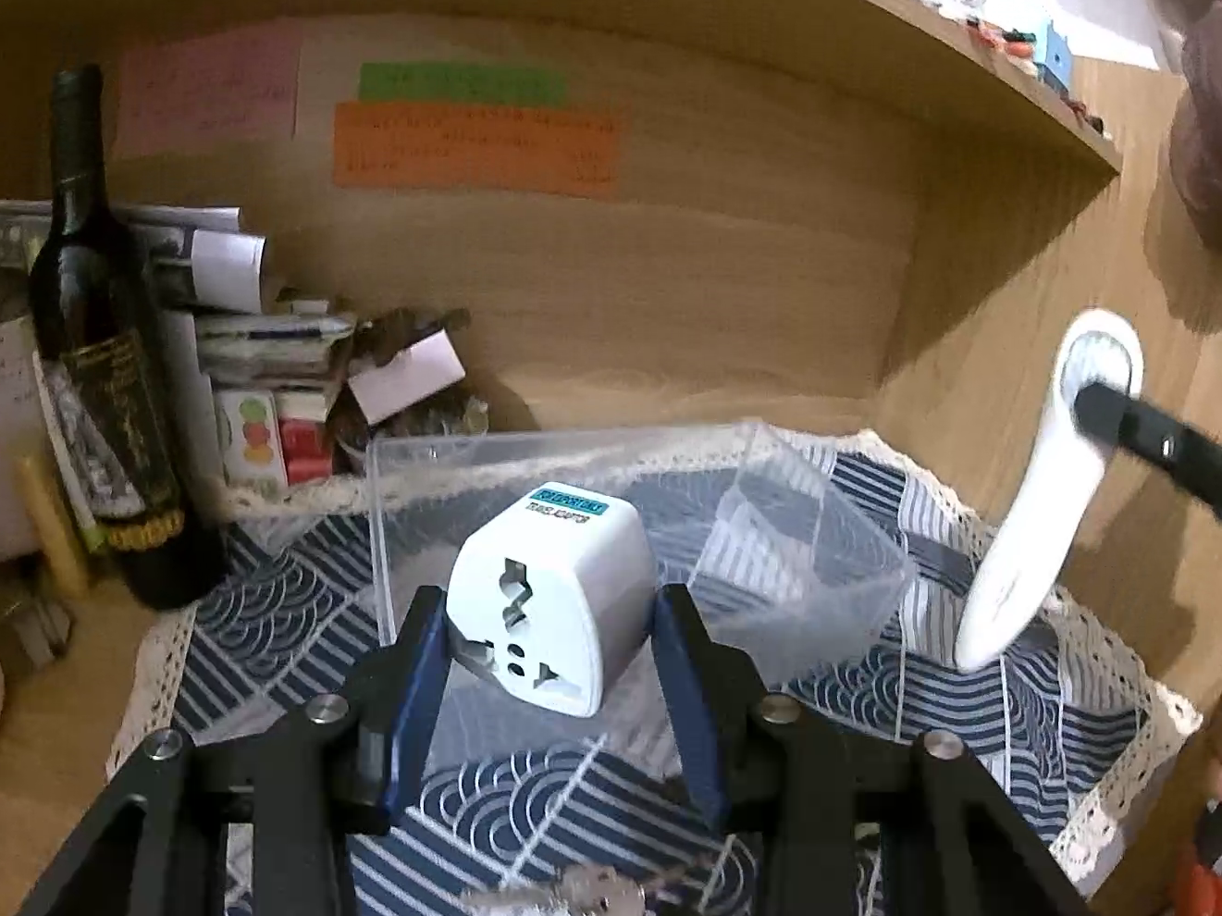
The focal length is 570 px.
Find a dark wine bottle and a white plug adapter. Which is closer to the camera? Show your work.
Dark wine bottle: pixel (93, 312), depth ≈ 18.5 cm
White plug adapter: pixel (551, 587), depth ≈ 9.5 cm
Comparison: 9.5 < 18.5
Closer to the camera: white plug adapter
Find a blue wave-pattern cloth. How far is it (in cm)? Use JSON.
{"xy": [274, 654], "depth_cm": 25.0}
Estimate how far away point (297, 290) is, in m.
0.35
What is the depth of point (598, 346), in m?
0.45
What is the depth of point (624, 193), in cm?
39.0
